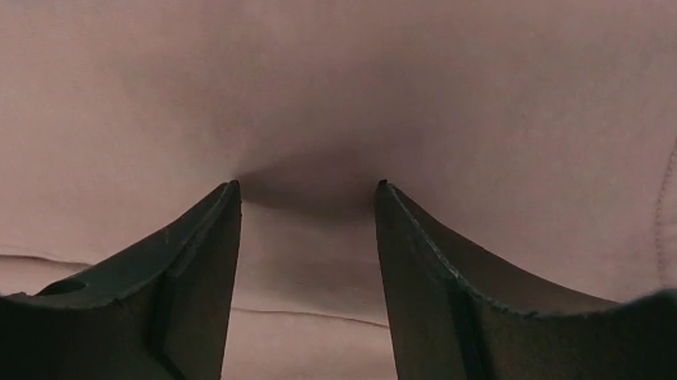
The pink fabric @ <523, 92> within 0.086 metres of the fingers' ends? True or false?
True
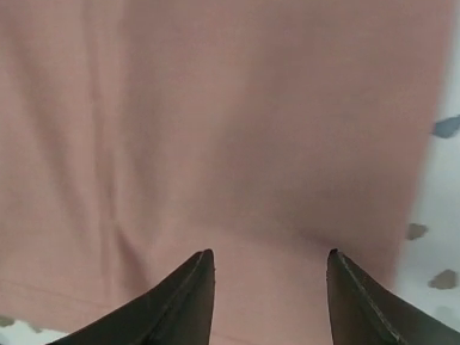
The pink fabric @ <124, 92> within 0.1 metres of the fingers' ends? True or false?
True
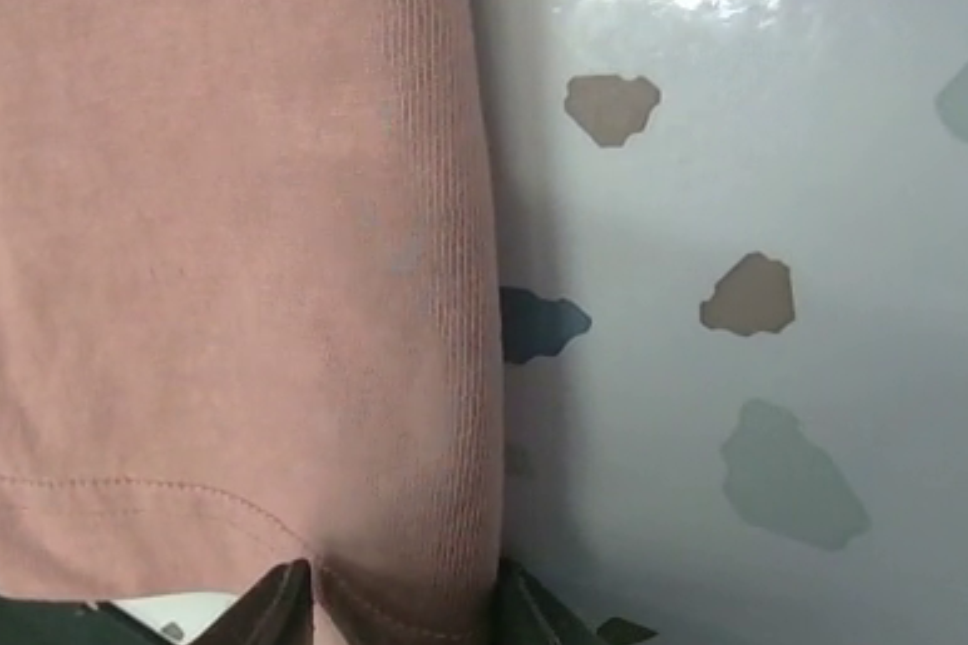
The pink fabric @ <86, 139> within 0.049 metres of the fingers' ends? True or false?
False
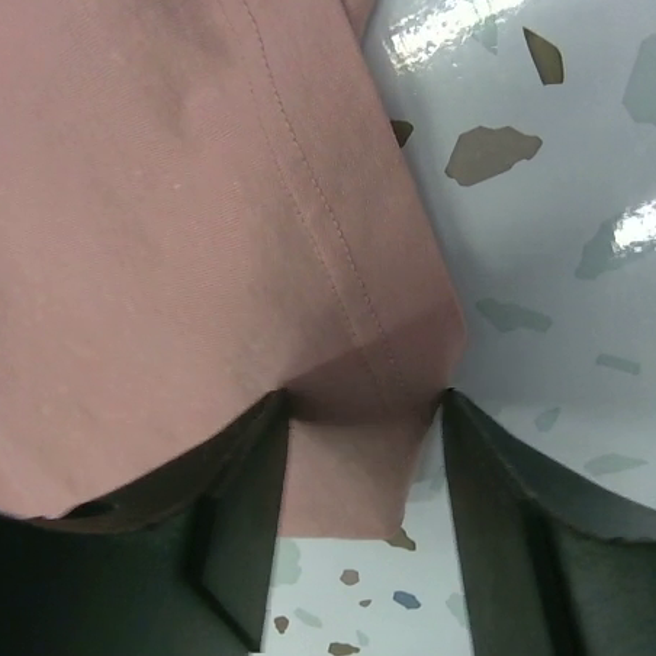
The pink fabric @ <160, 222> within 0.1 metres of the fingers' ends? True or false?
True
